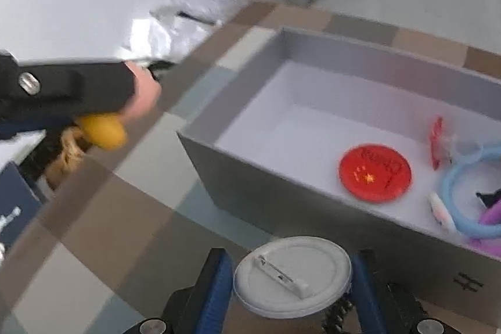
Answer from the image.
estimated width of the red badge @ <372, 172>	4.2 cm
